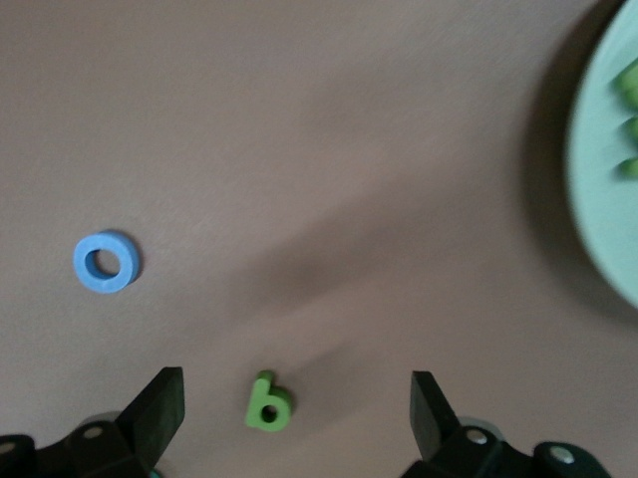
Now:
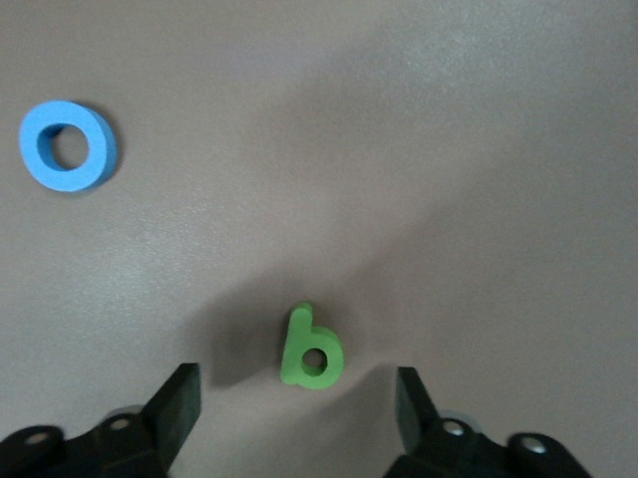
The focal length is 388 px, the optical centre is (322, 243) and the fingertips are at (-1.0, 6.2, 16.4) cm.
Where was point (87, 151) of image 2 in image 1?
[119, 266]
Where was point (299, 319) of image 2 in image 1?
[260, 385]
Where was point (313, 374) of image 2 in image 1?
[268, 421]
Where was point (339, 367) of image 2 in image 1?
[286, 419]
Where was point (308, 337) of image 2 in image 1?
[266, 397]
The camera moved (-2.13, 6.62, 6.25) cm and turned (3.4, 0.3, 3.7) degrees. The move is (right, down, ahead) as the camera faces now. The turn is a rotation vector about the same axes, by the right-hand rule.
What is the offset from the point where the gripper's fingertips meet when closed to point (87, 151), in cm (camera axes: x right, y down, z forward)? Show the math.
In image 1: (119, 266)
Lens distortion: small
Without the rotation = (119, 266) rotated by (-3.4, -0.3, -3.7) degrees = (118, 303)
Shift in y = 303 - 151 = 152 px
Pixels from centre = 303 - 243 = 60 px
Depth = (focal length * move down - pixels from centre * move ahead) / shift = (388 * 6.62 - 60 * 6.25) / 152 = (2568.56 - 375) / 152 = 2193.56 / 152 = 14.4 cm
Right of the camera = (x - centre x) * depth / focal length = (87 - 322) * 14.4 / 388 = -8.7 cm
Down from the camera = (y - centre y) * depth / focal length = (151 - 243) * 14.4 / 388 = -3.4 cm
From the fingertips = (right, down, depth) - fingertips = (-8.7, -3.4, 14.4) - (-1.0, 6.2, 16.4) = (-7.7, -9.6, -2.0) cm
Between the fingers? no
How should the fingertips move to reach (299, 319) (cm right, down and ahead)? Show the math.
In image 1: (260, 385)
Lens distortion: small
Without the rotation = (260, 385) rotated by (-3.4, -0.3, -3.7) degrees = (267, 416)
Shift in y = 416 - 319 = 97 px
Pixels from centre = 416 - 243 = 173 px
Depth = (focal length * move down - pixels from centre * move ahead) / shift = (388 * 6.62 - 173 * 6.25) / 97 = (2568.56 - 1081.25) / 97 = 1487.31 / 97 = 15.3 cm
Right of the camera = (x - centre x) * depth / focal length = (299 - 322) * 15.3 / 388 = -0.9 cm
Down from the camera = (y - centre y) * depth / focal length = (319 - 243) * 15.3 / 388 = 3.0 cm
From the fingertips = (right, down, depth) - fingertips = (-0.9, 3.0, 15.3) - (-1.0, 6.2, 16.4) = (0.1, -3.2, -1.1) cm
Between the fingers? no
